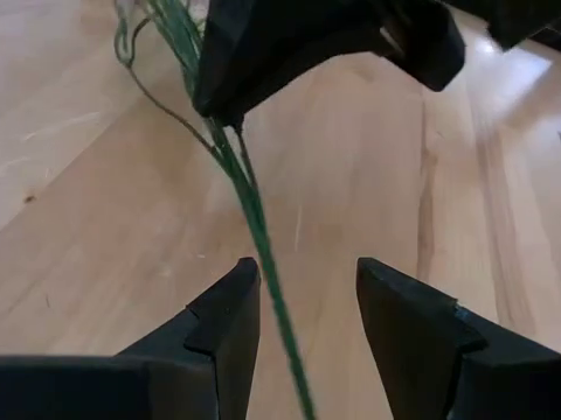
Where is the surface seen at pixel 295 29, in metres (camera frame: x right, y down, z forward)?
(0.005, -0.065, 0.136)

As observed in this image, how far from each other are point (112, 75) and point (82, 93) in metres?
0.028

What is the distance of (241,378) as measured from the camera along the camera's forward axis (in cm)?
7.8

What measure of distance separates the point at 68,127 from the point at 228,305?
0.176 metres

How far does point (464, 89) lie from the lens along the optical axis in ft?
1.226

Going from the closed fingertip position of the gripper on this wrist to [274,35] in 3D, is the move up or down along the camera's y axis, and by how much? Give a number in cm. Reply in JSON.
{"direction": "up", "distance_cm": 8.3}

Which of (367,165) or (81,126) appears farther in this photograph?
(367,165)

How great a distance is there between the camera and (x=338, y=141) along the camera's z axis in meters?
0.261

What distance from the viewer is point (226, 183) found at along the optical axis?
0.684ft

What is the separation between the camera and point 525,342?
61 millimetres

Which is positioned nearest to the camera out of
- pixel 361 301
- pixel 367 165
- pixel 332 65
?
pixel 361 301

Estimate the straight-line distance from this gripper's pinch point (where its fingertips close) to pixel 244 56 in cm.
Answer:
8.6

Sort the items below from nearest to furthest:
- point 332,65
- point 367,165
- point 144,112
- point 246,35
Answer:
point 246,35, point 144,112, point 367,165, point 332,65

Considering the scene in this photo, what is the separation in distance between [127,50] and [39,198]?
140mm

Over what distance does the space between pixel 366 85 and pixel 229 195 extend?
18.3cm

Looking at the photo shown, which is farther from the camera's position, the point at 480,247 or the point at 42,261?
the point at 480,247

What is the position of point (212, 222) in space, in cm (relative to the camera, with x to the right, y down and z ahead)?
(-3.4, 0.6, 19.0)

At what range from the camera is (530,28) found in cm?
11.9

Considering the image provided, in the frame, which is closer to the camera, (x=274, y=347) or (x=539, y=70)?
(x=274, y=347)

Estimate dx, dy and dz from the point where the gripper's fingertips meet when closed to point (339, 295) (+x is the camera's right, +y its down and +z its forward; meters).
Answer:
(0.021, 0.021, 0.074)

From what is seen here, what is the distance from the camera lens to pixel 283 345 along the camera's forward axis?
16.0 cm

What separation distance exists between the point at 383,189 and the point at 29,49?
0.787ft

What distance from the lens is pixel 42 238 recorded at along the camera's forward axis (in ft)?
0.521

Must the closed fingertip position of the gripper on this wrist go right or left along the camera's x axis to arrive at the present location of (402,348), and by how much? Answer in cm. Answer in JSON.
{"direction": "right", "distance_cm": 1.8}

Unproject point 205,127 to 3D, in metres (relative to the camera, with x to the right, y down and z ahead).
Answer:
(-0.047, -0.051, 0.233)

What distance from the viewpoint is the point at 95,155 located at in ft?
0.639

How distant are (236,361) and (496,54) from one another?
0.523 m
